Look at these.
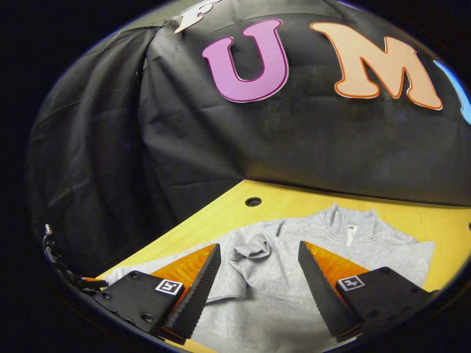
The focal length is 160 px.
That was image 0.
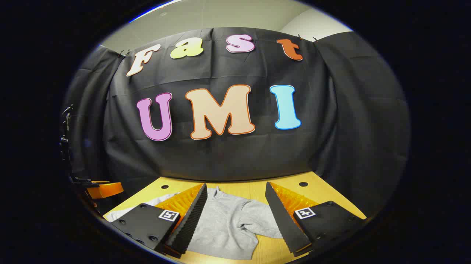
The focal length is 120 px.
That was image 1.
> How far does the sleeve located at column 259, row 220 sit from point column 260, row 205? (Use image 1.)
9.5 centimetres.
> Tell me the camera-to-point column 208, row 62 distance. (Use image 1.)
58.1 centimetres.
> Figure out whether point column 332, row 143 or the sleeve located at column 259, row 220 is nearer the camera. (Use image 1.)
The sleeve located at column 259, row 220.
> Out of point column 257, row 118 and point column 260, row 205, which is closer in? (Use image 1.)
Point column 260, row 205.
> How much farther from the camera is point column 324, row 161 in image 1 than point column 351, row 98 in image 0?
39.8 centimetres.
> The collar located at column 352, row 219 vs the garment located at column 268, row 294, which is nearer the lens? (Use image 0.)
The garment.
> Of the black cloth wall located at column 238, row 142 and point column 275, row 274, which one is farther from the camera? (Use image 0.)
The black cloth wall located at column 238, row 142.
